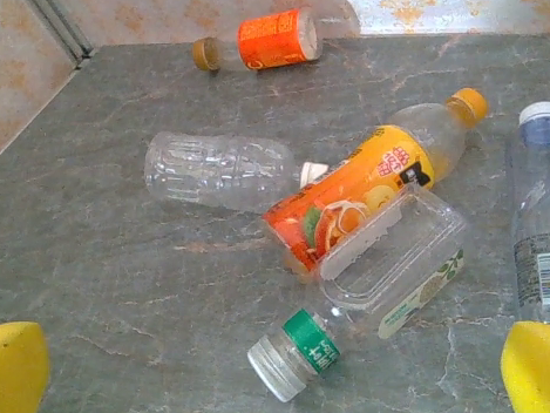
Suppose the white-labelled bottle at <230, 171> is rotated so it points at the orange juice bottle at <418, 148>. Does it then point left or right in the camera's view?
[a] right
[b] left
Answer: a
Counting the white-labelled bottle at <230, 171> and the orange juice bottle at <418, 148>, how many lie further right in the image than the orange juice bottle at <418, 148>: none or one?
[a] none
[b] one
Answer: a
